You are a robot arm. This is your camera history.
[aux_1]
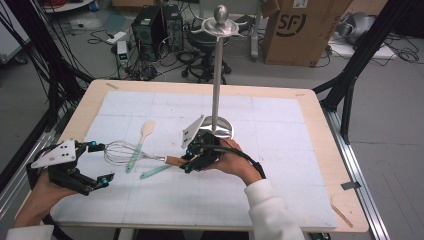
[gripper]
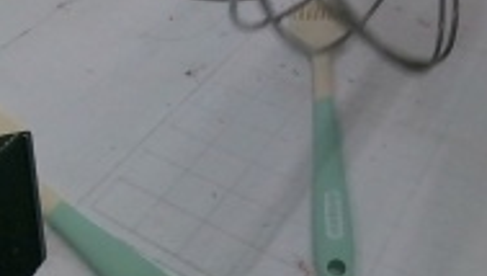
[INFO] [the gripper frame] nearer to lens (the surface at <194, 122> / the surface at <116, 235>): the surface at <116, 235>
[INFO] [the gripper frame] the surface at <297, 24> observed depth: 13 in
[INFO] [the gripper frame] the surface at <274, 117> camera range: 11 in
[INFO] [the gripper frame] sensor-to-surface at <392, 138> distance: 11 in
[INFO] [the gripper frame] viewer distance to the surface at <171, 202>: 10 in
